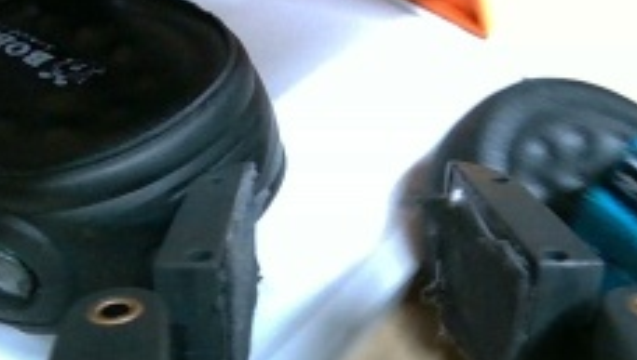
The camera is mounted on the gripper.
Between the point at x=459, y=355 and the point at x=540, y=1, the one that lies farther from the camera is the point at x=540, y=1.
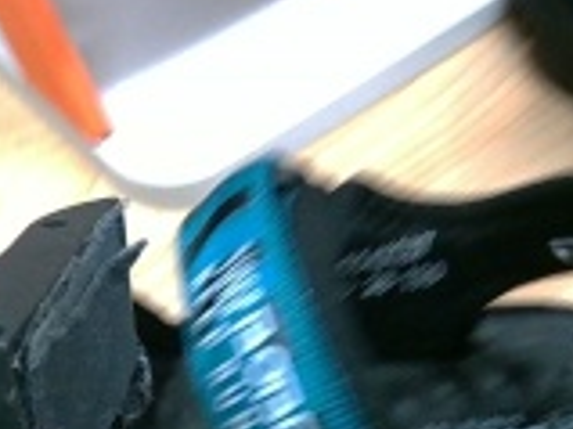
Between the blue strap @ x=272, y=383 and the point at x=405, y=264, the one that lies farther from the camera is the point at x=405, y=264.
